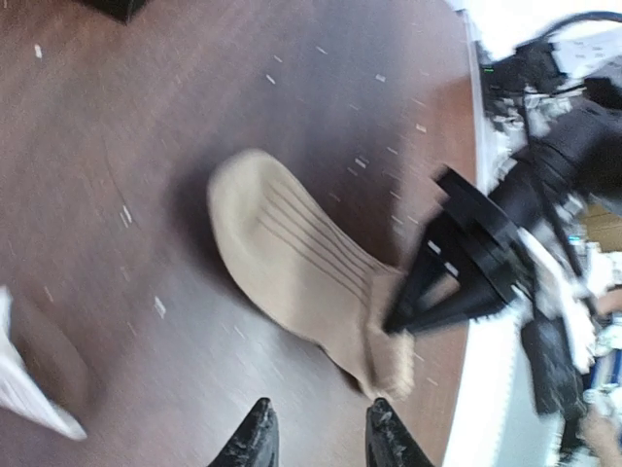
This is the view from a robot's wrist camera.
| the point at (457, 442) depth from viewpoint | 272 millimetres |
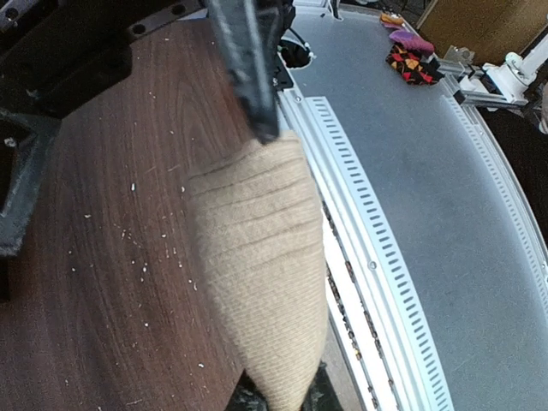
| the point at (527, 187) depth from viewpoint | 557 millimetres |
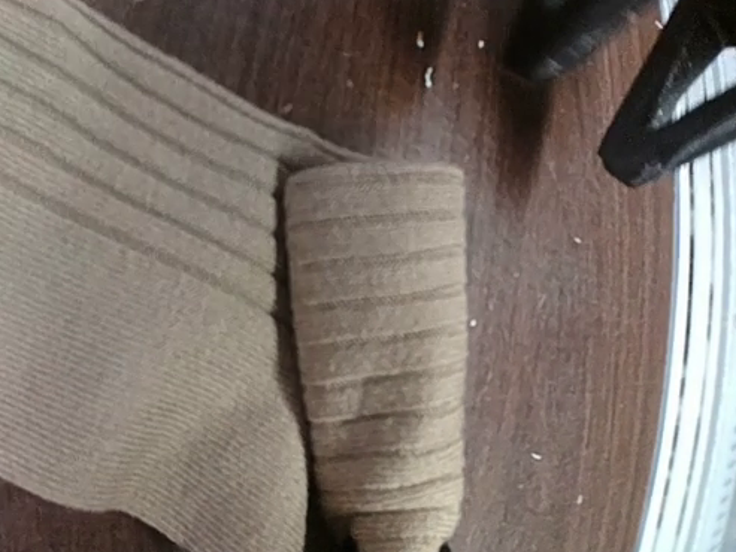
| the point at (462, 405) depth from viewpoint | 85 millimetres |
